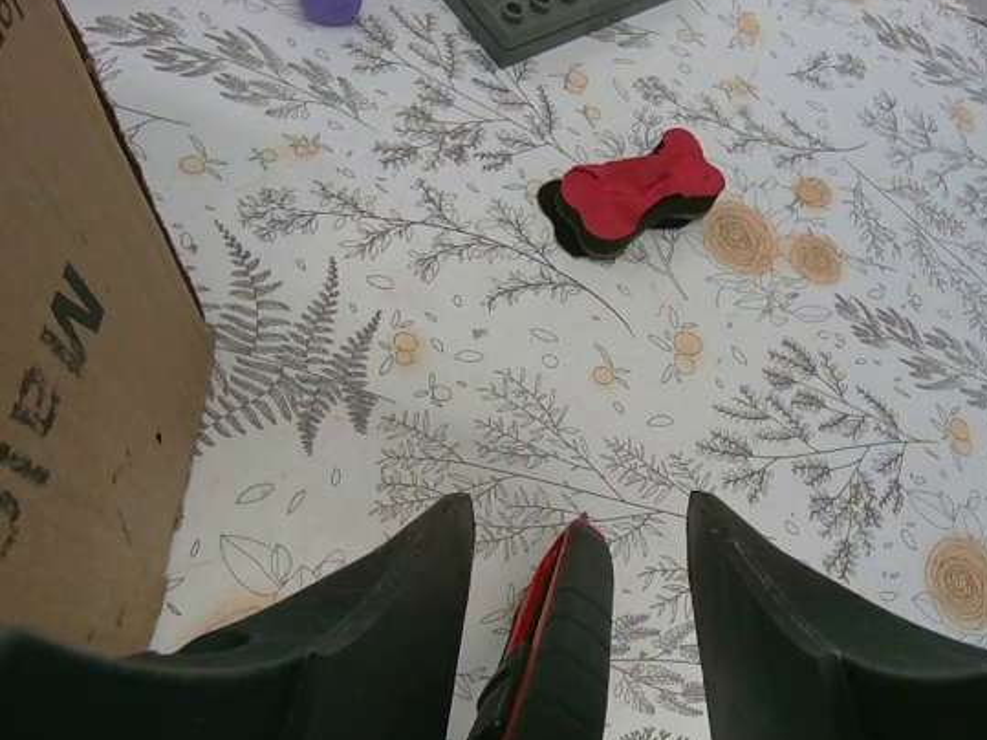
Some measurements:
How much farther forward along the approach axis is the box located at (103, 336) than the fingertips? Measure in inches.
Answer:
roughly 1.3in
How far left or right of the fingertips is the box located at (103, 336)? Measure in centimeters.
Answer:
left by 10.6cm
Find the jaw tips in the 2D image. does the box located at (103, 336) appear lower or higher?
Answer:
higher
